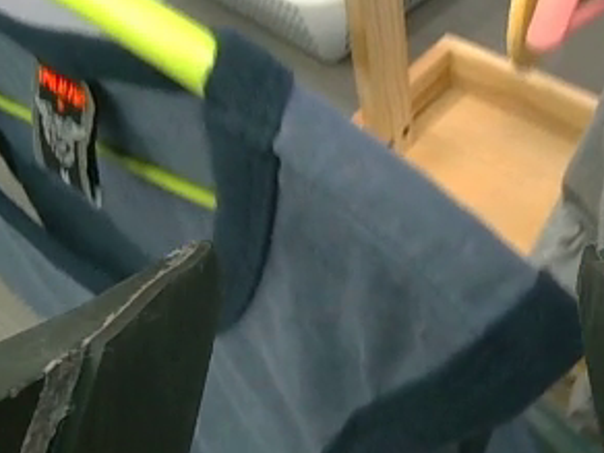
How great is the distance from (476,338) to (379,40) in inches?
18.66

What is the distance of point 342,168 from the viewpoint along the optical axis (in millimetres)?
160

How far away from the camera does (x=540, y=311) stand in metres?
0.156

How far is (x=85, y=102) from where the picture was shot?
0.795 feet

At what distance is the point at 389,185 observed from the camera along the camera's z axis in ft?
0.522

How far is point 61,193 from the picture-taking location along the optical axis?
30.4 cm

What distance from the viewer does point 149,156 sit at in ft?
0.781

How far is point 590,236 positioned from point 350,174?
1.479ft

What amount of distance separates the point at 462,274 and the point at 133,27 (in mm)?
79

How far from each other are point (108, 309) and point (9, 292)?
24.21 inches

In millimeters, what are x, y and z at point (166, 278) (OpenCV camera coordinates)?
(-20, 8, 128)

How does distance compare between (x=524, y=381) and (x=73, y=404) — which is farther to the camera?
(x=524, y=381)

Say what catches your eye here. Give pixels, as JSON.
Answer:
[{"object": "shoulder strap", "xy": [433, 319]}]

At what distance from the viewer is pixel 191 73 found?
155 millimetres

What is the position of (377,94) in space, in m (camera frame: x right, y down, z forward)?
(0.060, -0.105, 0.638)

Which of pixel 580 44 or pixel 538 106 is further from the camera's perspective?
pixel 580 44

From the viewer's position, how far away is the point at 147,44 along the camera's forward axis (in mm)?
157

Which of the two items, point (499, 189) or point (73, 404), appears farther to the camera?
point (499, 189)
